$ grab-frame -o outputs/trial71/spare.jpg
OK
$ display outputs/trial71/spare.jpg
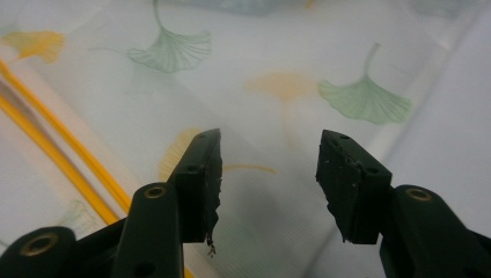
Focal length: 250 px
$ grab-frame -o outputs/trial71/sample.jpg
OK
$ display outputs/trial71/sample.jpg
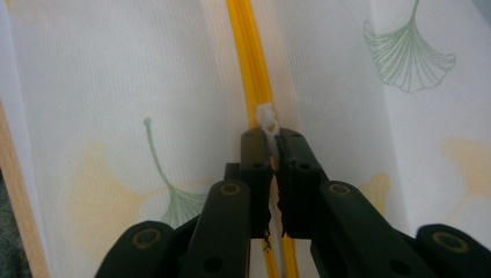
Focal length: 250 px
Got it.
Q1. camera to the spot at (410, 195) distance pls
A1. Looks like 137 millimetres.

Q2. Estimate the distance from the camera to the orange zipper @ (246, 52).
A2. Close to 121 millimetres.

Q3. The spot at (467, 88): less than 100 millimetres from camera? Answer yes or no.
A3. no

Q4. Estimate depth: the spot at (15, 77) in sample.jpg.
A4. 103 millimetres, roughly.

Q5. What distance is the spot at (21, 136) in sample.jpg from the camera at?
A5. About 105 millimetres from the camera.

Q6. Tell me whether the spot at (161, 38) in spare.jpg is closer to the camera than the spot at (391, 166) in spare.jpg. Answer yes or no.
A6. no

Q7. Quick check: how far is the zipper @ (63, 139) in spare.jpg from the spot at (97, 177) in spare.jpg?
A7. About 33 millimetres, straight-line.

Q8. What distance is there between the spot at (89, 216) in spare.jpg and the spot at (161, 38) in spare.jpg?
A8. I get 125 millimetres.

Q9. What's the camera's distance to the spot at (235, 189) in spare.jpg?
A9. Somewhere near 139 millimetres.

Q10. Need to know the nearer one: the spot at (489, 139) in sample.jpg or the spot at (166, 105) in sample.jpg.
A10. Should be the spot at (166, 105) in sample.jpg.

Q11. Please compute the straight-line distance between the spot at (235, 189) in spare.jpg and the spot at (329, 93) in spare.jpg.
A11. It's about 90 millimetres.

